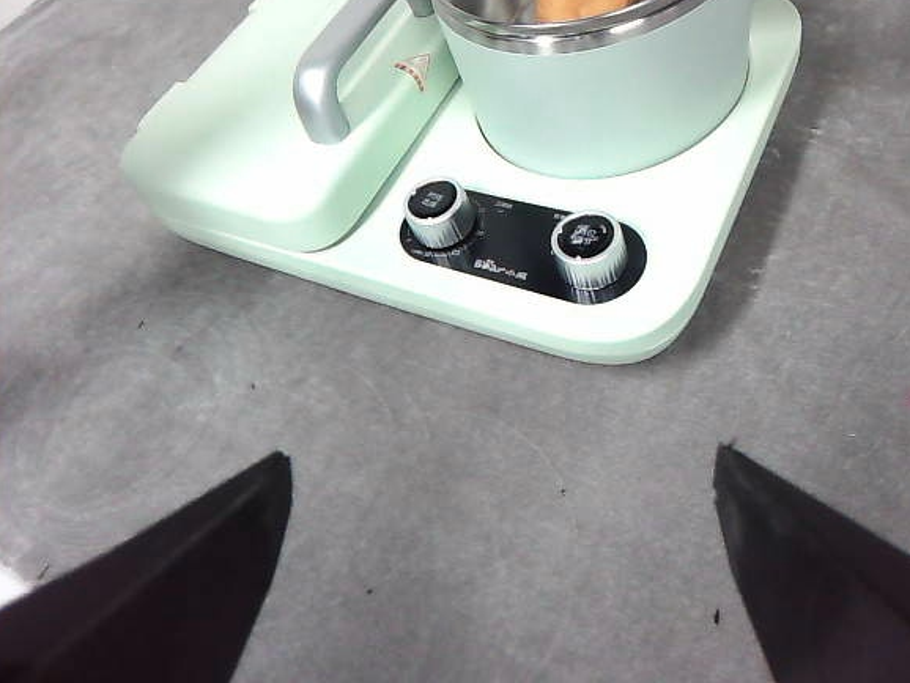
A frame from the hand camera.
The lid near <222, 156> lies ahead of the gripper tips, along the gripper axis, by 0.302 m.
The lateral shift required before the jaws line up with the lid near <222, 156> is 0.159 m to the left.
